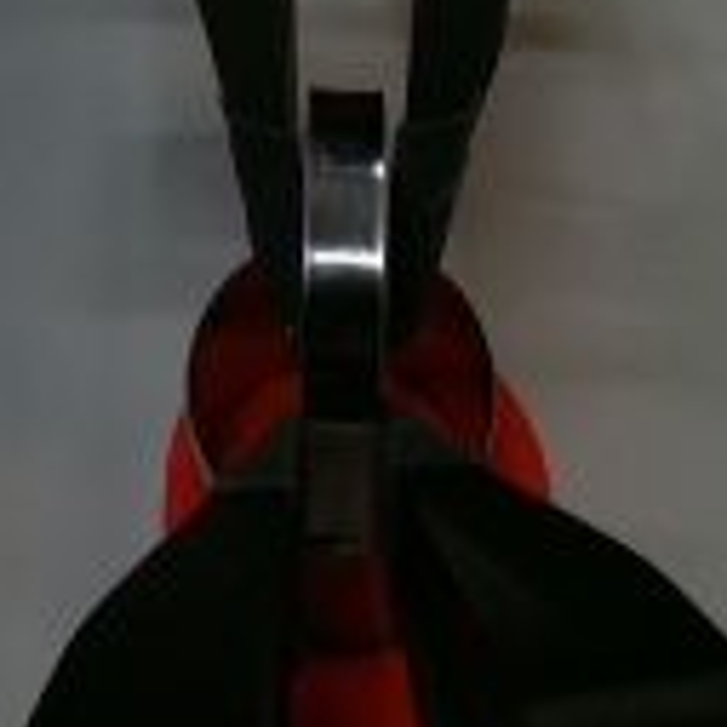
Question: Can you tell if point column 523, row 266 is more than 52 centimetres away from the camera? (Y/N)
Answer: N

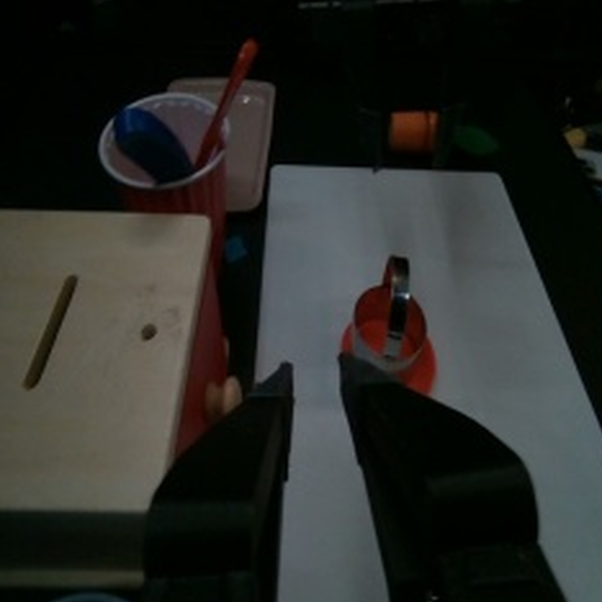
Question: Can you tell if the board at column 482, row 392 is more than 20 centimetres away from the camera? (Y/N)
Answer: Y

